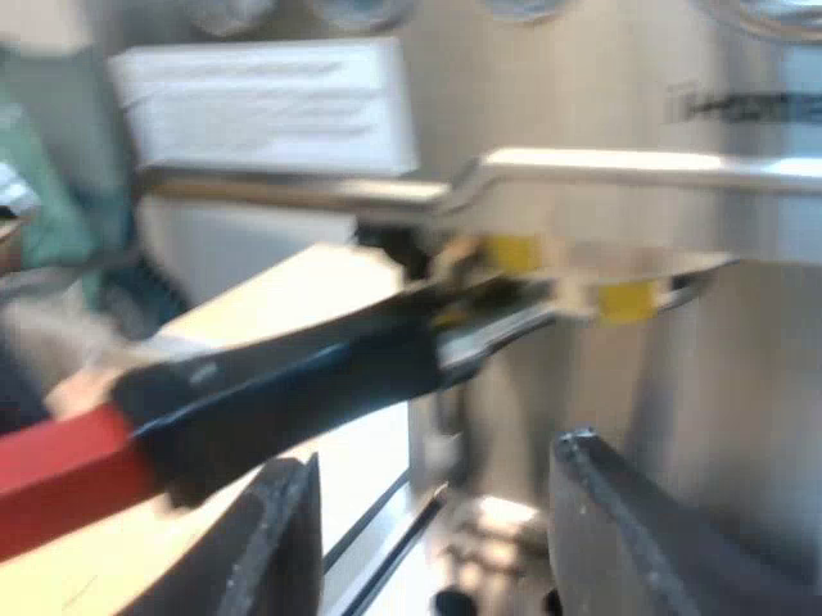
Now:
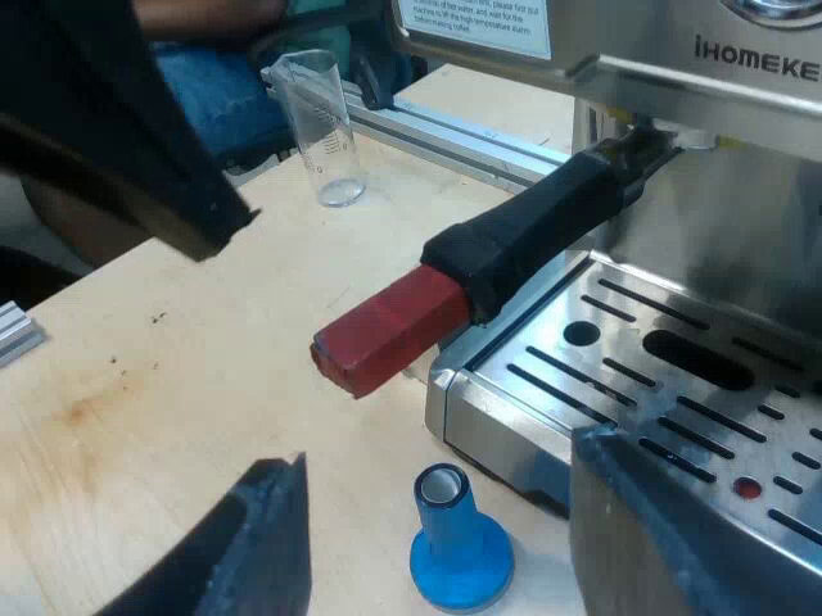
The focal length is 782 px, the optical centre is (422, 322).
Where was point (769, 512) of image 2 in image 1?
out of view
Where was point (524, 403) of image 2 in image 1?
out of view
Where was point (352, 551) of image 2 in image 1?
out of view
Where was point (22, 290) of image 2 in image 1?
out of view
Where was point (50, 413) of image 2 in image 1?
out of view
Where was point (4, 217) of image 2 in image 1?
out of view
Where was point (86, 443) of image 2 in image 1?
out of view
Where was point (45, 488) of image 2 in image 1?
out of view
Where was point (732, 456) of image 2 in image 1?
out of view
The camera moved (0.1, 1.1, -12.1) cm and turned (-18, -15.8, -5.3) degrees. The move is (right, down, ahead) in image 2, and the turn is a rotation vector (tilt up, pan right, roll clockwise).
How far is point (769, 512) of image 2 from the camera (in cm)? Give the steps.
In image 1: out of view, so can't triangulate
Depth ≈ 32.4 cm
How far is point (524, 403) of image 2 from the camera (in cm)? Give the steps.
In image 1: out of view, so can't triangulate
Depth ≈ 38.6 cm
